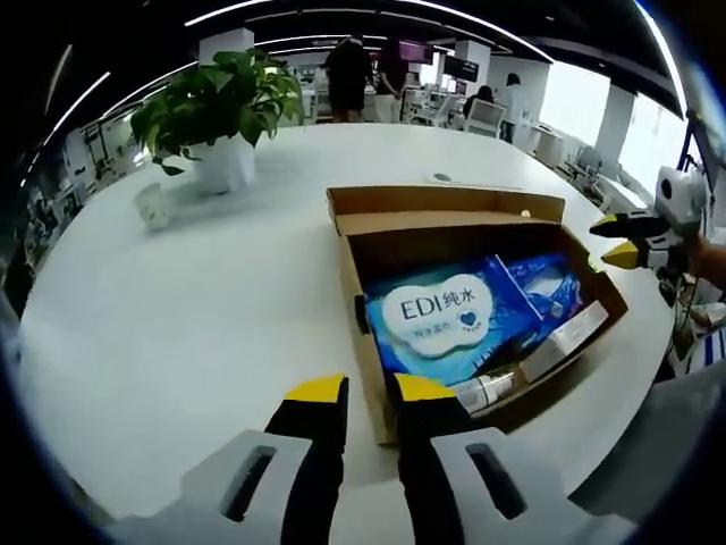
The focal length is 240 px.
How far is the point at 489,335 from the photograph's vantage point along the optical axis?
199mm

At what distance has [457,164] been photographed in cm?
59.0

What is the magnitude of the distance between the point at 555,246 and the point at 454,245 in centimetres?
17.2

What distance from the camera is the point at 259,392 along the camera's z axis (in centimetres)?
18.2

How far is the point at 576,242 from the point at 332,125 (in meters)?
0.93

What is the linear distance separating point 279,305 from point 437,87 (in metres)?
5.34

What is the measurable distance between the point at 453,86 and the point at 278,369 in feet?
14.09

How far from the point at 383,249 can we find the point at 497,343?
0.14m

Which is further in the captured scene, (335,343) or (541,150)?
(541,150)

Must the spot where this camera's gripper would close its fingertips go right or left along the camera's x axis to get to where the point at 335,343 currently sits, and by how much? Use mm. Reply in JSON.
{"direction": "left", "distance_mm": 33}

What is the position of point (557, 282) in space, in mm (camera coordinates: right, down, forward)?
(219, 13, 220)

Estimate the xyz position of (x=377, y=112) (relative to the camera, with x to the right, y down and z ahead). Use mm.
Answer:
(72, -1968, 2540)

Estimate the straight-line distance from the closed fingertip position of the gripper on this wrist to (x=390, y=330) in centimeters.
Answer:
8.1

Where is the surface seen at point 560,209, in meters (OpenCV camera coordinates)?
(0.267, -0.086, 0.252)

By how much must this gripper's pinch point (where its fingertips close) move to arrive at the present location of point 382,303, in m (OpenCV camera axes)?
(0.013, -0.020, 0.097)

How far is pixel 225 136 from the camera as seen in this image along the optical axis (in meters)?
0.33

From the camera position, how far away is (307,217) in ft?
1.20

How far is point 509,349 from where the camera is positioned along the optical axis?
7.53 inches

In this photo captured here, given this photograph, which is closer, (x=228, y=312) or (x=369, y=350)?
(x=369, y=350)

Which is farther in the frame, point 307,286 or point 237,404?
point 307,286

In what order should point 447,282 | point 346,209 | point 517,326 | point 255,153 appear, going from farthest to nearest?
point 255,153, point 346,209, point 447,282, point 517,326

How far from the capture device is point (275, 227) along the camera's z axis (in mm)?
347

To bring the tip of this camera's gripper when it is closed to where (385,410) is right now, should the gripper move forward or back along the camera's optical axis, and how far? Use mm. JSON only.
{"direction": "back", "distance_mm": 25}

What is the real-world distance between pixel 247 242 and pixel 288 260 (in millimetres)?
83

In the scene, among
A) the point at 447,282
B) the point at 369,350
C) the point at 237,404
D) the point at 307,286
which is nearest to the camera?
the point at 369,350

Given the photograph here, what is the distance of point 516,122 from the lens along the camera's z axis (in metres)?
2.62

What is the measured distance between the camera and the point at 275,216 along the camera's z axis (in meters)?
0.37
